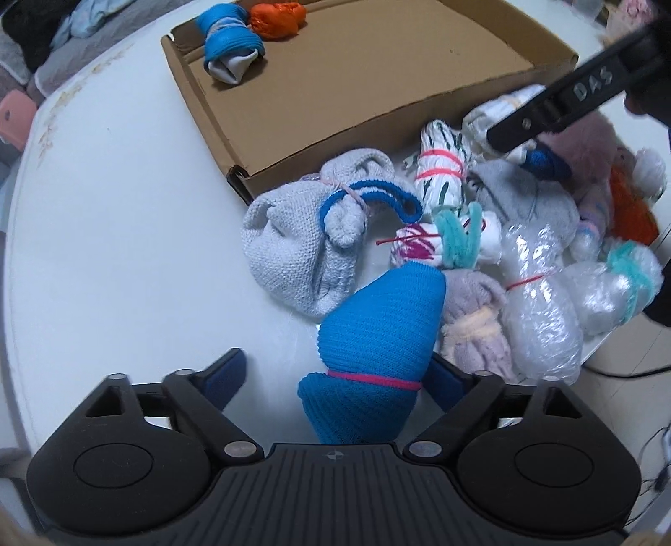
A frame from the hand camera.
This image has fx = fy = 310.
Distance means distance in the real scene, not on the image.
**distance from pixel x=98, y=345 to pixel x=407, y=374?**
195 mm.

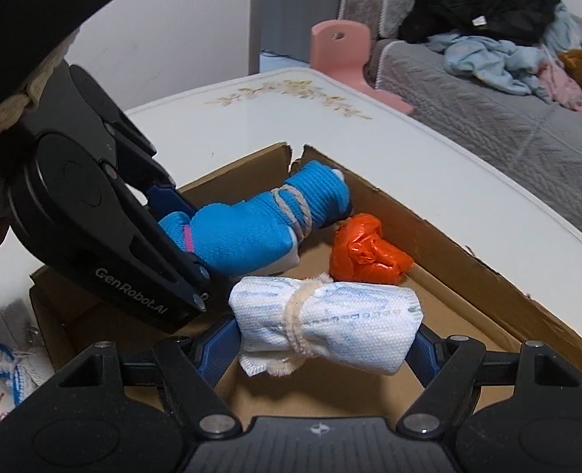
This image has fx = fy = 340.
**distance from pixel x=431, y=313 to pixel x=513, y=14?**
891 mm.

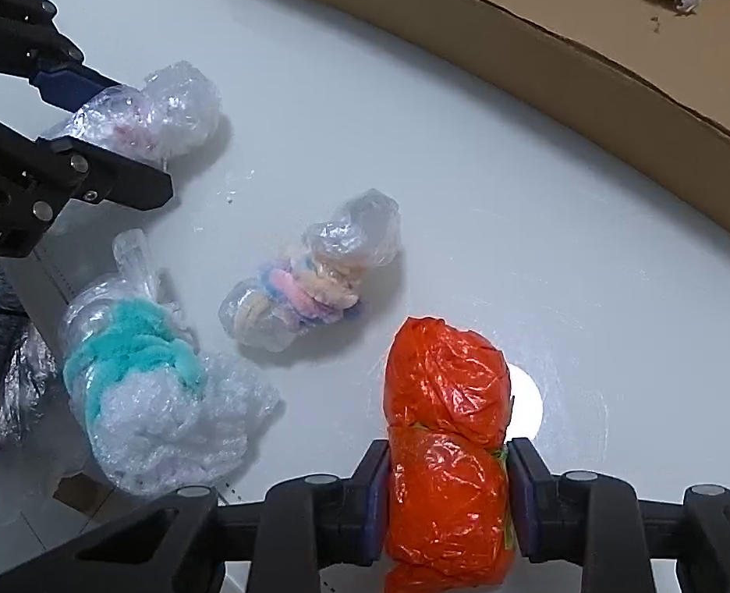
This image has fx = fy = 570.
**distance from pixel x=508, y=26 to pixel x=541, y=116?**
36 mm.

